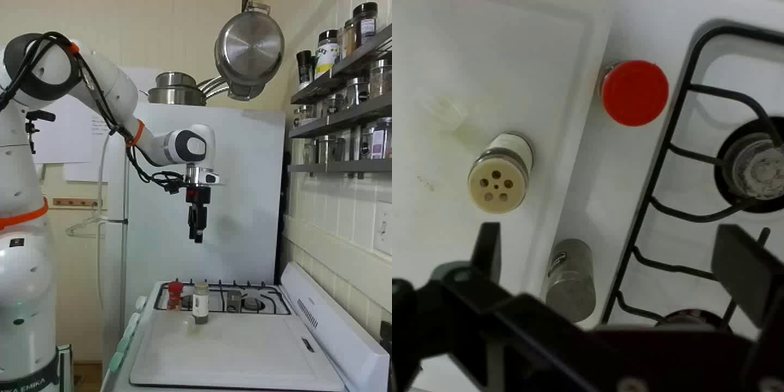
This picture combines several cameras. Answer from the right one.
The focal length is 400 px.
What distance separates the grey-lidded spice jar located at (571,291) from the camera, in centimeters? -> 34.8
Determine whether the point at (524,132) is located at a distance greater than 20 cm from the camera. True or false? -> True
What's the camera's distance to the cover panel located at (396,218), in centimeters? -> 37.7
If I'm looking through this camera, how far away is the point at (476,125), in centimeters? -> 35.4
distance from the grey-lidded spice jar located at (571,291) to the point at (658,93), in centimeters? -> 17.8
